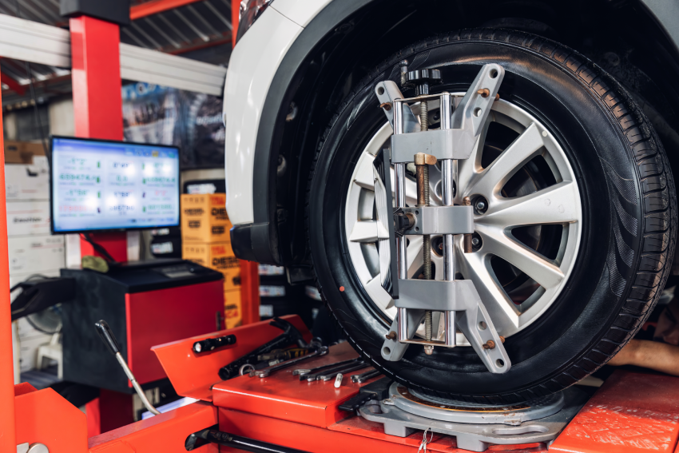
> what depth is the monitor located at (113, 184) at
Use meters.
About 2.763 m.
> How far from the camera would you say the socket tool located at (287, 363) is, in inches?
It's 62.5 in away.
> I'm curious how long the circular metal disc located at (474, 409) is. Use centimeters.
29.0 cm, roughly.
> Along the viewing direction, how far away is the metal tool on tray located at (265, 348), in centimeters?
It's about 169.1 cm away.
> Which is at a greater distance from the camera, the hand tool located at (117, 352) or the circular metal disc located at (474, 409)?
It would be the hand tool.
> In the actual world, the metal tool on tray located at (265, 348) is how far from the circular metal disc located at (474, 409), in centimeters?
60.9 cm
